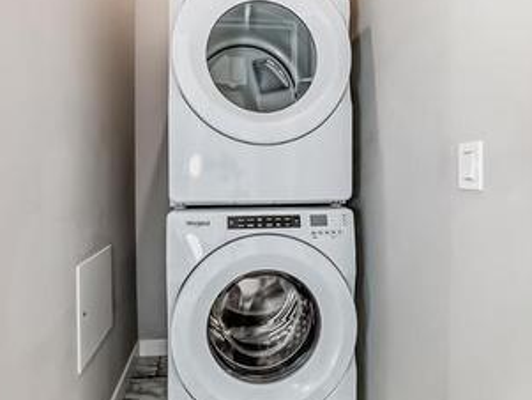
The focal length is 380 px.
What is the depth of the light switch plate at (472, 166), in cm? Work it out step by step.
Opposite edges: (470, 141), (470, 191)
Real size ≈ 10.2 cm
Size in the image = 191 − 141 = 50 px
Depth = focal length × real size / size in the image = 380 × 10.2 / 50 = 77.5 cm
